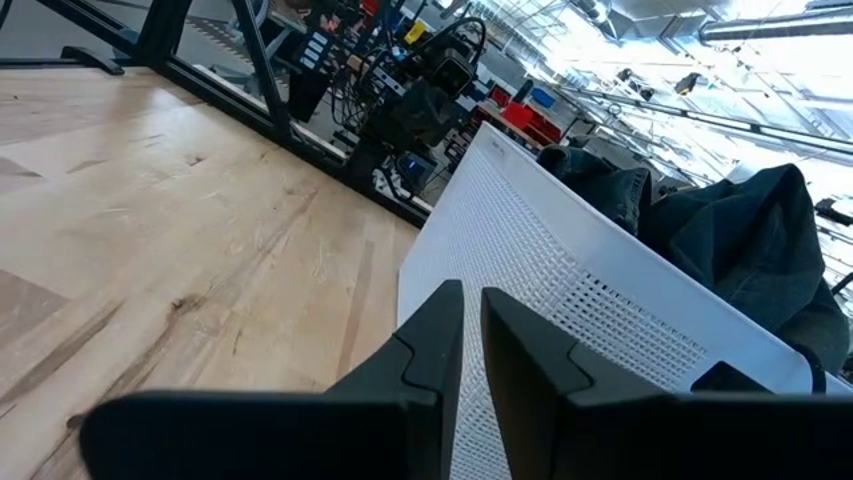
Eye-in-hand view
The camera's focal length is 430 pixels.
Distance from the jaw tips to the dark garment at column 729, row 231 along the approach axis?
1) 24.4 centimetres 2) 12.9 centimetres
1
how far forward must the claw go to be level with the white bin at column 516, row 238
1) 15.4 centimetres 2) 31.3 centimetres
1
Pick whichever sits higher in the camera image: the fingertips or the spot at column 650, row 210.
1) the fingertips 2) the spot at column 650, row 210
2
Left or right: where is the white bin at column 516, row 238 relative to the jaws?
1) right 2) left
1
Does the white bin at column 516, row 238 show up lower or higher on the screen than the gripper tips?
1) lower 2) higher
2
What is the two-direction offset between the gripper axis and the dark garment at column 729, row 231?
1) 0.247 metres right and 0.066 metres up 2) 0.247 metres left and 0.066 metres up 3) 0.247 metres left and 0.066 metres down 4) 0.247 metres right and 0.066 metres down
4
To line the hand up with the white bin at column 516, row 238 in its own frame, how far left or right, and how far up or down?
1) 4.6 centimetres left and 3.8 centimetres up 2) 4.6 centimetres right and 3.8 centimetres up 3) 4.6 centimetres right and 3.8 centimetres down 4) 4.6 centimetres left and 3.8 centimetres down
3
